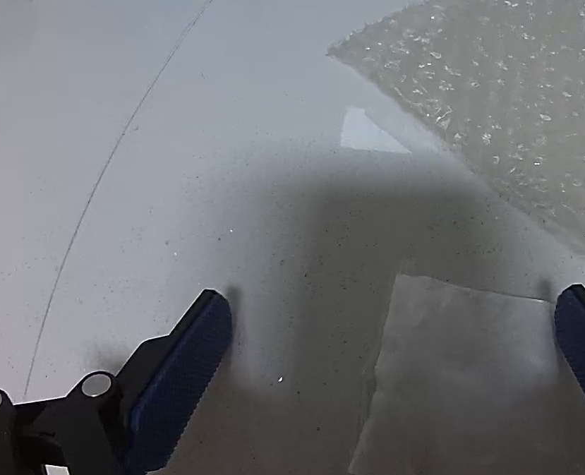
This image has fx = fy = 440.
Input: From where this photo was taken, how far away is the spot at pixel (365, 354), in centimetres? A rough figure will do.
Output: 12 cm.
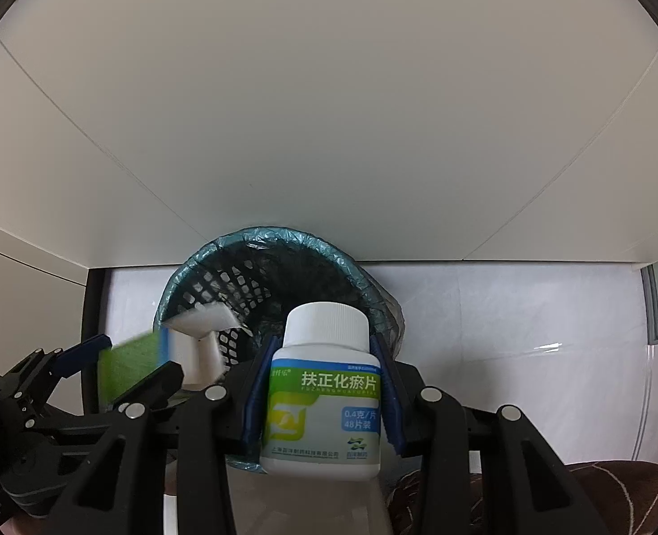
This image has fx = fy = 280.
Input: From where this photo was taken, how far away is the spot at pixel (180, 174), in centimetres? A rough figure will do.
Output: 20 cm.
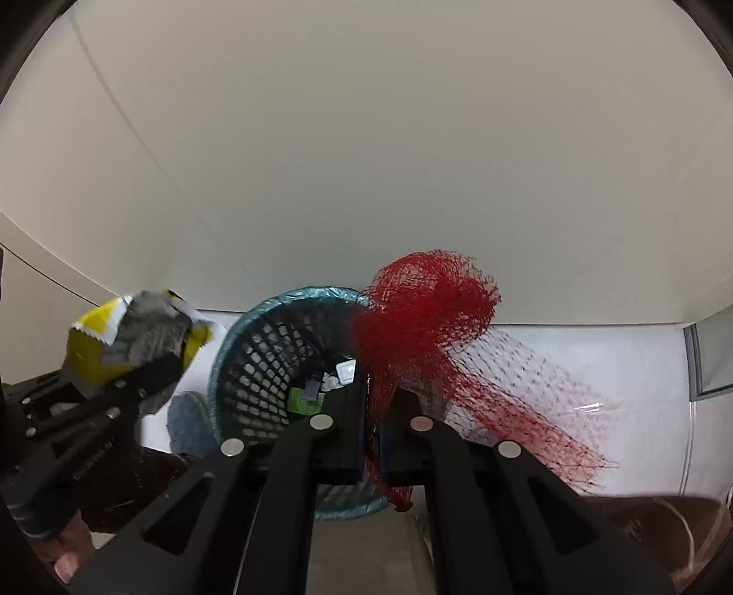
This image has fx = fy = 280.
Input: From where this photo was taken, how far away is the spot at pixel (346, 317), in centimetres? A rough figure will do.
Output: 36 cm.
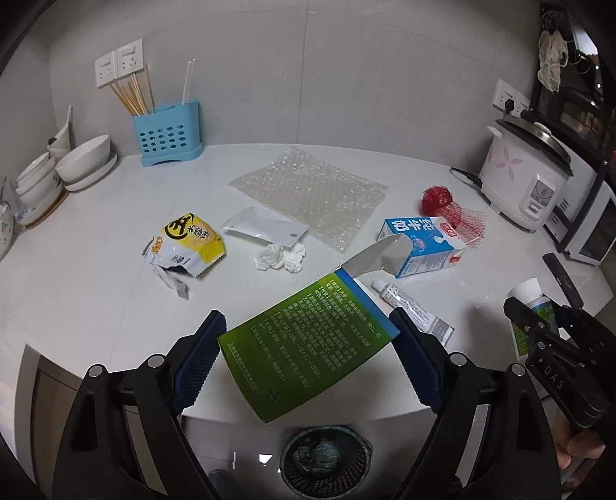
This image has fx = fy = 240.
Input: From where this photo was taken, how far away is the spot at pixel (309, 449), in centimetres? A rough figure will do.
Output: 69 cm.
